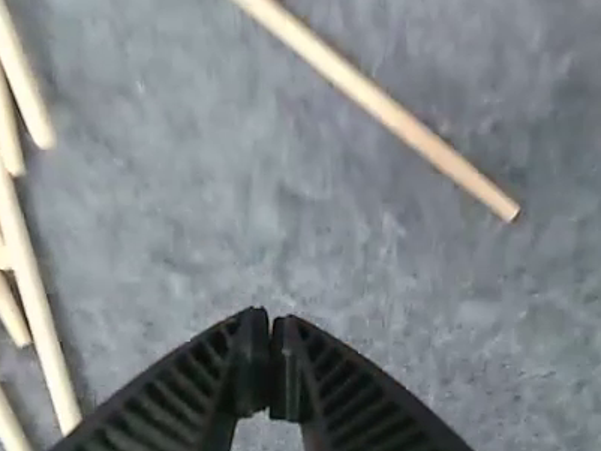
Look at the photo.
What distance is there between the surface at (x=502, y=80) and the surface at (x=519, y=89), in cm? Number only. 0.5
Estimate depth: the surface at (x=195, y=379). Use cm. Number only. 11.1
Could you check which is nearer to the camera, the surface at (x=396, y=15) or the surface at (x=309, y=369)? surface at (x=309, y=369)
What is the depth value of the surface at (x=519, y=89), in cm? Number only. 17.5
